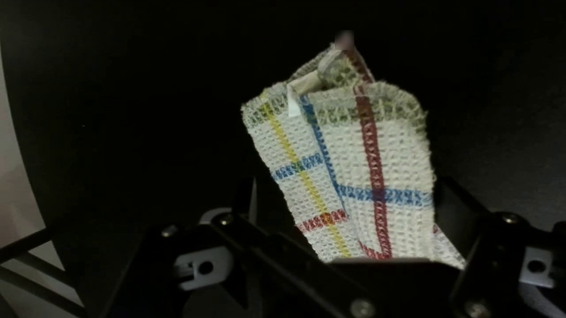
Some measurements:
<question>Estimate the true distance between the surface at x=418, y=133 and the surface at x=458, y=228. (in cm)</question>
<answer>4.6 centimetres</answer>
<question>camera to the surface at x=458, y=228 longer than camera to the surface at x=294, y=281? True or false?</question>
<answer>true</answer>
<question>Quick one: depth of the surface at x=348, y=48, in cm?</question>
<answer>18.1 centimetres</answer>
